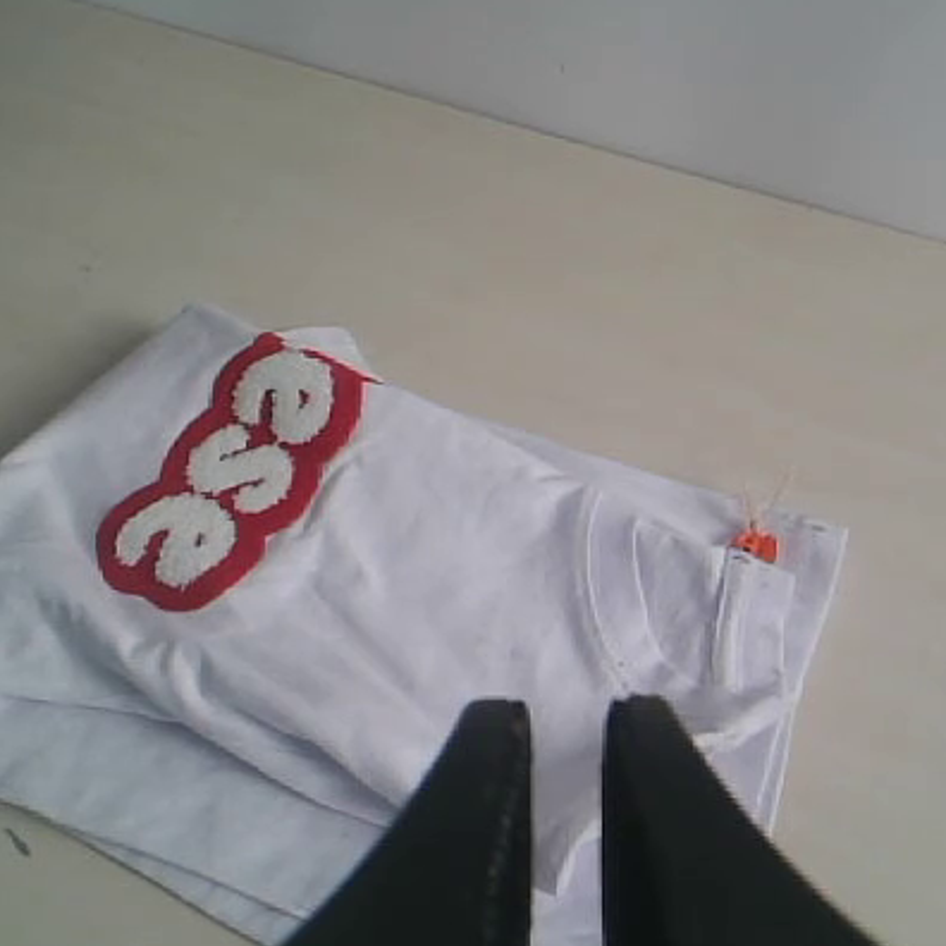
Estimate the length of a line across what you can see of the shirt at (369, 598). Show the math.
Physical size ≈ 20.6 cm
Edges: (210, 915), (462, 416)
Size in the image = √((462 - 210)² + (915 - 416)²) = 559 px
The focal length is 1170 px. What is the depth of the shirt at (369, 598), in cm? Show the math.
Depth = focal length · physical size / size in the image = 1170 · 20.6 / 559 = 43.1 cm
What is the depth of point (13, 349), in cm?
56.7
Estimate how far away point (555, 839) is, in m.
0.38
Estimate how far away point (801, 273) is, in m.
0.62
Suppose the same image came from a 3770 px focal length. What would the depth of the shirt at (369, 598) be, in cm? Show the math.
Depth = focal length · physical size / size in the image = 3770 · 20.6 / 559 = 138.9 cm
